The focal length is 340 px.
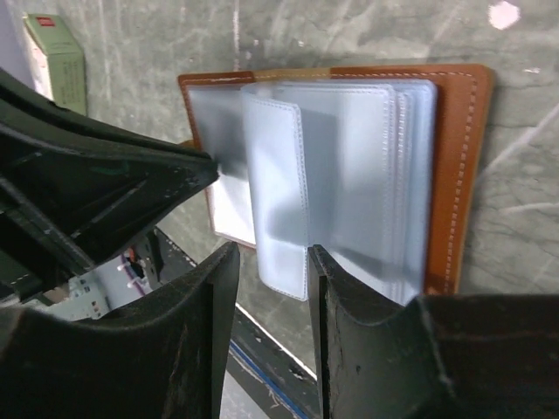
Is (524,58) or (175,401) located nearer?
(175,401)

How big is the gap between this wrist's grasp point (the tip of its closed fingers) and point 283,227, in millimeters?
13

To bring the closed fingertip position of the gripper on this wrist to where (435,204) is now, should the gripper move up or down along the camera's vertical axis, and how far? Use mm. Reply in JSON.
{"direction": "up", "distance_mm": 18}

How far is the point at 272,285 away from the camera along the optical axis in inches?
7.13

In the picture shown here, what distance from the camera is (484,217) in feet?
0.385

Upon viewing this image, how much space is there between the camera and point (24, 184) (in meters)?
0.137

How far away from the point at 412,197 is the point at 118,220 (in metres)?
0.139

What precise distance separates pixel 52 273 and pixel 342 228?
13.0 cm

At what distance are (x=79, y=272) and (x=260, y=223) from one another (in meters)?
0.090

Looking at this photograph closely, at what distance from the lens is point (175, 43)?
212 mm

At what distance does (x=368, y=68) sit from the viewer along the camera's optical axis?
122 millimetres

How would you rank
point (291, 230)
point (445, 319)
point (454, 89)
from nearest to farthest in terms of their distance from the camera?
point (445, 319), point (454, 89), point (291, 230)

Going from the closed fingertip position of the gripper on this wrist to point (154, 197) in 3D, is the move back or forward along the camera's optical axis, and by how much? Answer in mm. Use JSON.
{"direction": "forward", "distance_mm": 29}

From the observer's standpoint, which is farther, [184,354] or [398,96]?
[398,96]

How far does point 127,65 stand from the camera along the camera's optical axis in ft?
0.887

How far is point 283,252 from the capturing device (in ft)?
0.549

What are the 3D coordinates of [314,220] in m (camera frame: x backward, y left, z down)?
(-0.149, -0.012, 0.006)

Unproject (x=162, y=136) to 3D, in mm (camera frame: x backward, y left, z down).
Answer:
(-272, 98, -56)

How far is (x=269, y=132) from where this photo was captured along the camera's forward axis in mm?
144

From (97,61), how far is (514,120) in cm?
33.7

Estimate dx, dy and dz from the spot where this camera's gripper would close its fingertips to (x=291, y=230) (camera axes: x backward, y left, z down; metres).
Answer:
(-0.009, -0.005, -0.006)

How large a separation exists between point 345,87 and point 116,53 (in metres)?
0.237

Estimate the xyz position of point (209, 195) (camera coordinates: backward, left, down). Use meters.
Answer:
(-0.224, 0.050, -0.008)

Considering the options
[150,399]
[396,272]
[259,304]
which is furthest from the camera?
[259,304]

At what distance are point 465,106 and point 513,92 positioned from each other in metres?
0.013

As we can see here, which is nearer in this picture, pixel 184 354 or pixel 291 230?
pixel 184 354

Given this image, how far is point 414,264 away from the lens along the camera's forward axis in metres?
0.132
